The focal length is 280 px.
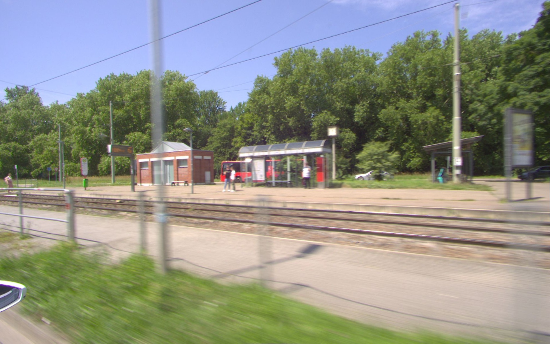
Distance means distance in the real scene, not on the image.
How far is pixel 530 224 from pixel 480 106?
980 inches

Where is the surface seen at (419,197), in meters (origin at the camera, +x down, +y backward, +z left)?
(0.86, -12.20, -6.24)

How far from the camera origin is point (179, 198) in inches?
589

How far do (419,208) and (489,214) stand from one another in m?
1.81

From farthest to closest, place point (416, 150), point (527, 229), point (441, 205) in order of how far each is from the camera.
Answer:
point (416, 150) > point (441, 205) > point (527, 229)

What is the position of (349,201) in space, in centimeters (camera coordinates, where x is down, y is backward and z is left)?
(94, -1147, -304)

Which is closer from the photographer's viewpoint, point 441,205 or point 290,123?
point 441,205

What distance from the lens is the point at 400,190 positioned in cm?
1602

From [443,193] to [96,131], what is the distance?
63.4 meters

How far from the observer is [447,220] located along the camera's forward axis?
8138mm

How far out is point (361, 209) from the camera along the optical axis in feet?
32.8

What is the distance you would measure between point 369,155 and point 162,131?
860 inches

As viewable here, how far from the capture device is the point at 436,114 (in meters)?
37.9

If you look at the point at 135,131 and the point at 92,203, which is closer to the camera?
the point at 92,203

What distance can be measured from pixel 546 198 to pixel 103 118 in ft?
222

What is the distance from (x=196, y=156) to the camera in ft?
88.3

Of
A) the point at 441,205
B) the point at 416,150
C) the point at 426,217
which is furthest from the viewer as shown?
the point at 416,150

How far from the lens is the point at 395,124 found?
140ft

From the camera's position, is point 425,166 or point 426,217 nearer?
point 426,217

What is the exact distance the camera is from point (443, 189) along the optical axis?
15783 mm

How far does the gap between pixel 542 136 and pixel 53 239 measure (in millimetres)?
33027

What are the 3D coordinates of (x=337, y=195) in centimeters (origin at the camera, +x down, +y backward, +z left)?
(89, -1424, -312)

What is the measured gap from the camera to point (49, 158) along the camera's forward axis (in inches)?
2561
